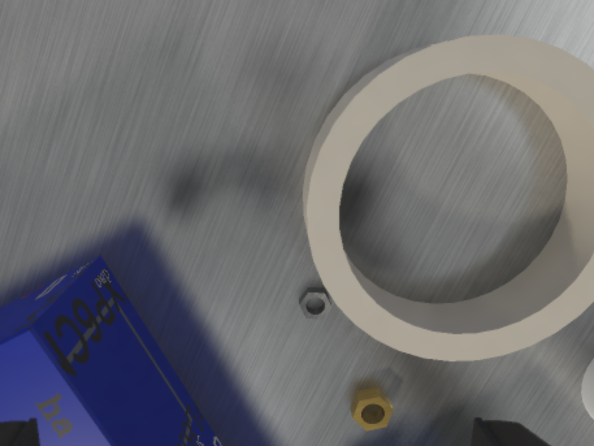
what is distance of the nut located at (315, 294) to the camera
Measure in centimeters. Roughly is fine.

19 centimeters

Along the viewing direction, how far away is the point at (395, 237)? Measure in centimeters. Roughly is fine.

19 centimeters

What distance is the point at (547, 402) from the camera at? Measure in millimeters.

205 millimeters

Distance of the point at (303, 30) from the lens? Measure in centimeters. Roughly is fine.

17 centimeters

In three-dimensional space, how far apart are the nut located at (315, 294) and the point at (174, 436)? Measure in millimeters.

65 millimeters

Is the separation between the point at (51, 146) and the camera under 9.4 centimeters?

nope

